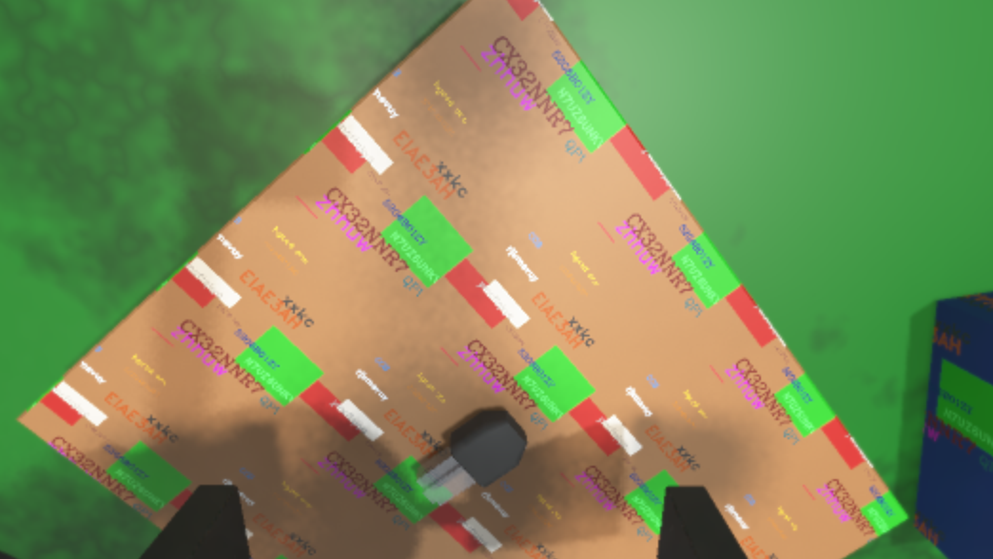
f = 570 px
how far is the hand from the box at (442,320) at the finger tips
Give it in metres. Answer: 0.05 m
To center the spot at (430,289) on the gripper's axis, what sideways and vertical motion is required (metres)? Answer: 0.01 m left; 0.05 m up
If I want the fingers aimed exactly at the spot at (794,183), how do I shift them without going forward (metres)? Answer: 0.12 m right; 0.07 m up
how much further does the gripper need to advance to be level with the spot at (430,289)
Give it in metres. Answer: 0.04 m
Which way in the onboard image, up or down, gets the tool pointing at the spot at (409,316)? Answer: Up
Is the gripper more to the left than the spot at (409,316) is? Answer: No
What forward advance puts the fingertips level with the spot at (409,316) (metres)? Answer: 0.04 m
